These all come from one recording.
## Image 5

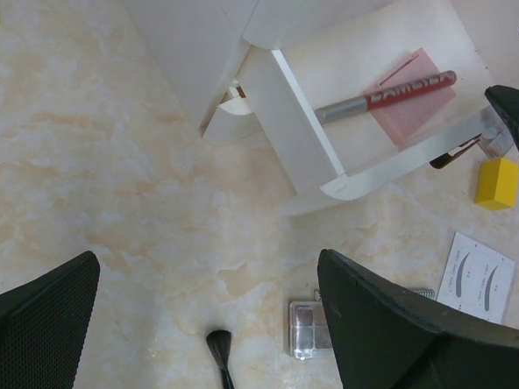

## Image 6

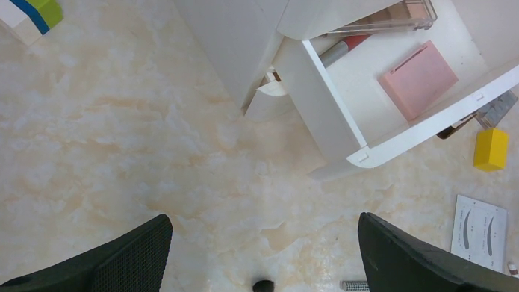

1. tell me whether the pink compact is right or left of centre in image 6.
right
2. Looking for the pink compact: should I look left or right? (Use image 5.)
right
